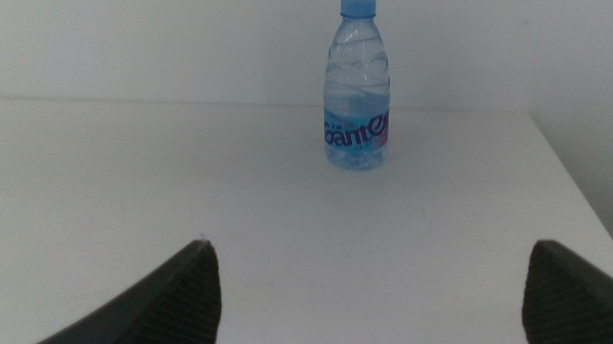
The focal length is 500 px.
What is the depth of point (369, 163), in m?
0.51
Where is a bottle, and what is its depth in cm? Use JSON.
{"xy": [358, 81], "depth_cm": 47.5}
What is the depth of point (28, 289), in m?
0.35
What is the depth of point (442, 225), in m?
0.43
